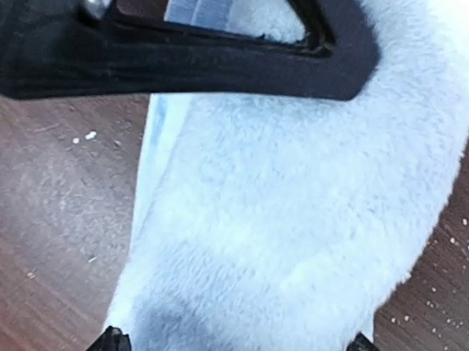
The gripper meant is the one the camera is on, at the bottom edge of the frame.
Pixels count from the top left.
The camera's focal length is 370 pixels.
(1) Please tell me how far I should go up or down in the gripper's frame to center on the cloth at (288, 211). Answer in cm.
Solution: 3.6 up
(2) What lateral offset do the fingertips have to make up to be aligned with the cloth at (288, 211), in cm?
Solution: 1.4 right
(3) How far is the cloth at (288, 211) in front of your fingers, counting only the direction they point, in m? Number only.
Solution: 0.014
